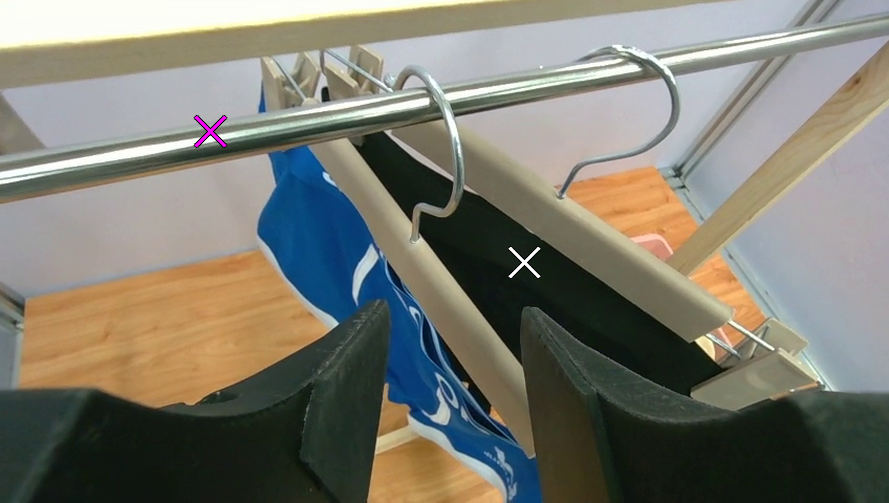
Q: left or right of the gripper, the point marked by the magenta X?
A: left
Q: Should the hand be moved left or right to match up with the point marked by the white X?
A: right
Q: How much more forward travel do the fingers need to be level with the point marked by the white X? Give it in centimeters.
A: approximately 6.2 centimeters
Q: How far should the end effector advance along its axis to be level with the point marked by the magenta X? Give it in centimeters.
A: approximately 0.8 centimeters
